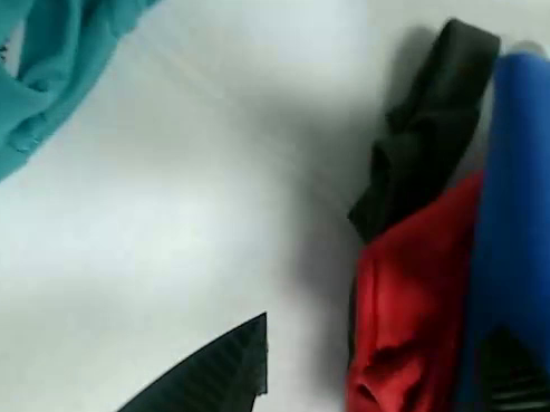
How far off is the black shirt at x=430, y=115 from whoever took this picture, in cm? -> The camera is 15.5 cm from the black shirt at x=430, y=115.
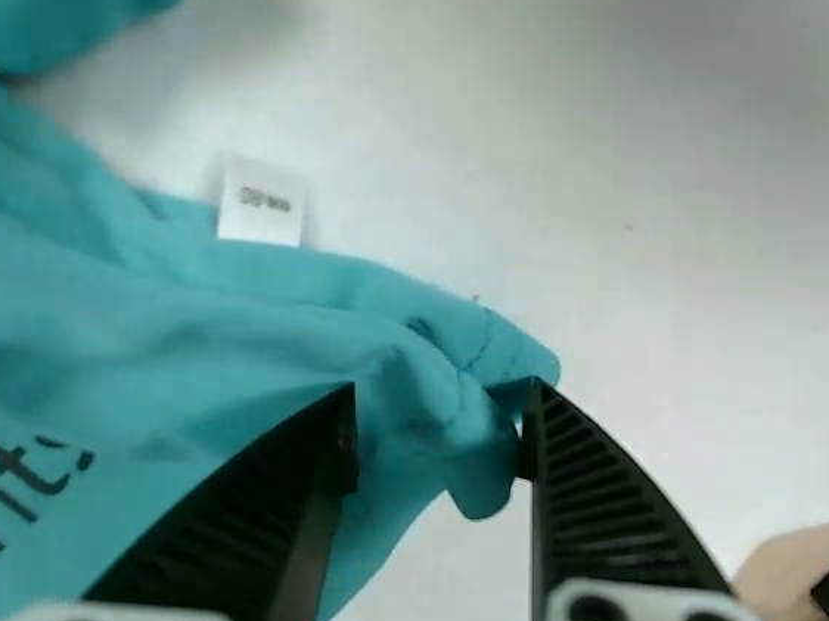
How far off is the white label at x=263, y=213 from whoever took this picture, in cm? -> The camera is 13.0 cm from the white label at x=263, y=213.
